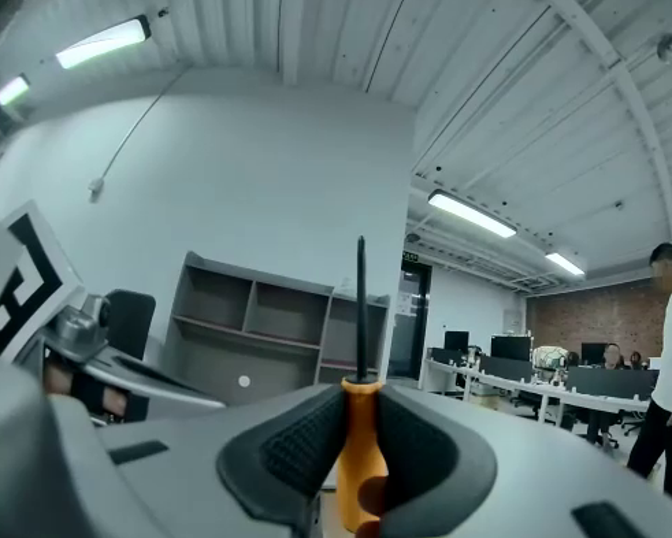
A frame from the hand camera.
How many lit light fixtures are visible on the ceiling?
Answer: Four light fixtures
How far off is the screwdriver located at (359,437) from whoever took this picture (millimeters)? Answer in a sentence.
Answer: The scene depth at the screwdriver located at (359,437) is 90mm.
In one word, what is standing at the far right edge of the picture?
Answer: Person
Guess how far point (407,295) is from the lens. (Unit: millimeters) Answer in a sentence.
Answer: Seen from the camera, point (407,295) lies at a depth of 3755mm.
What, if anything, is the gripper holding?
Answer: The gripper is holding a screwdriver with an orange handle.
What's the length of the vector from point (212,233) to the screwdriver located at (359,437) (millimeters)? Answer in a sentence.
Answer: The distance of point (212,233) from the screwdriver located at (359,437) is about 1070mm.
Find the distance between point (236,366) and the camera. (Unit: millimeters) Answer in a sentence.
Answer: From the look of it, point (236,366) is 824mm from the camera.
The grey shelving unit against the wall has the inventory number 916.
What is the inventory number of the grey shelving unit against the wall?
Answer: Number 916
